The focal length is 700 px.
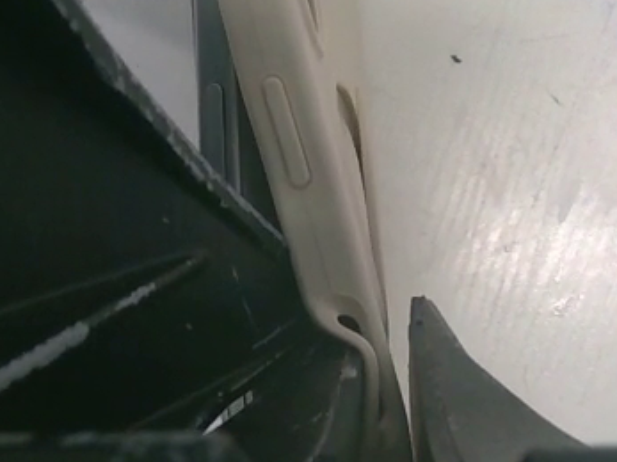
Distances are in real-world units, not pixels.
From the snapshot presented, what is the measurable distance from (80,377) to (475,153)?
12.2 cm

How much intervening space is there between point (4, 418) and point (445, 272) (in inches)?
4.99

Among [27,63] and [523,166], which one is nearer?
[27,63]

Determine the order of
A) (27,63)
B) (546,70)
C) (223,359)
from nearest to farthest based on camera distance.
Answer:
(27,63) → (223,359) → (546,70)

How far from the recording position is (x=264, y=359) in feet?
0.422

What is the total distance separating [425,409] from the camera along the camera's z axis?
0.089m

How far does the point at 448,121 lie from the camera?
7.12 inches

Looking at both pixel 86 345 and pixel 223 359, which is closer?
pixel 86 345

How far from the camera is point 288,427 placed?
8.3 centimetres

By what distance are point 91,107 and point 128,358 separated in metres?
0.035

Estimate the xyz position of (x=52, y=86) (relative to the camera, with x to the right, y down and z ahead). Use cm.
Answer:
(-2.8, -1.6, 7.9)

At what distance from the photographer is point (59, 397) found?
3.45 inches

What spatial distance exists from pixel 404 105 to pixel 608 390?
9.7cm

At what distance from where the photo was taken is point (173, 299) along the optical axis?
0.354 feet

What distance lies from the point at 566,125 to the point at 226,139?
9.6 centimetres

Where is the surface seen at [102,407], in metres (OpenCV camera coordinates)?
(-0.027, 0.023, 0.095)

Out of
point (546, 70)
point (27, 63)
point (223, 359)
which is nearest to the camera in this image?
point (27, 63)

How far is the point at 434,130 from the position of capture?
0.595 ft

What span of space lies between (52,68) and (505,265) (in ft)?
0.443

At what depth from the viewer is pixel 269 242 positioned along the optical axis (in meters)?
0.130

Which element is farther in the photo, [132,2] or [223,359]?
[132,2]

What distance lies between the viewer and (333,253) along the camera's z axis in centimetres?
12.5

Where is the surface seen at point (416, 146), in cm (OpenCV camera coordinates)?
(2.9, -2.2, 18.2)
